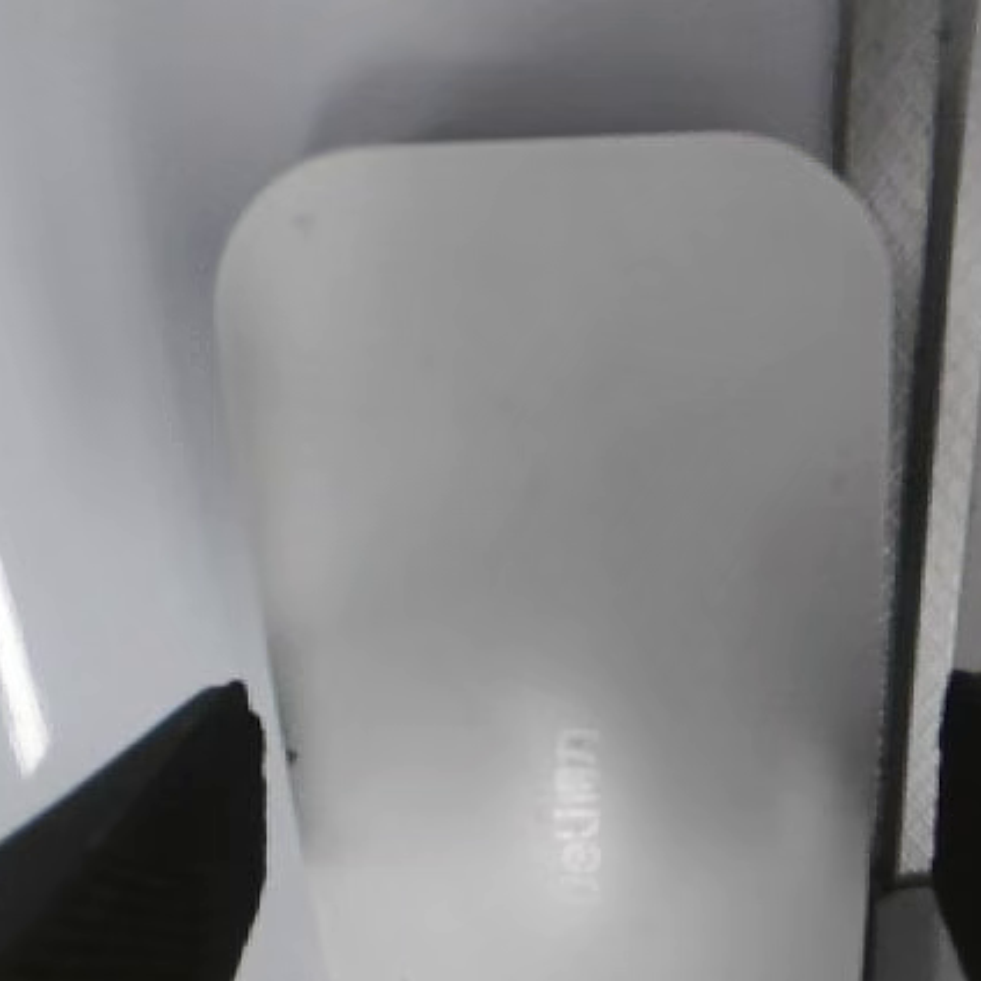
<question>For the fingertips to meet the eraser, what sideways, vertical and forward/back shift is required? In mm, please. Roughly is fine.</question>
<answer>Left 3 millimetres, then up 15 millimetres, then forward 0 millimetres.</answer>
<question>For the fingertips to meet the frame rail, what sideways, vertical and forward/back shift is required? In mm, please. Roughly is fine.</question>
<answer>Right 38 millimetres, then up 36 millimetres, then forward 26 millimetres.</answer>
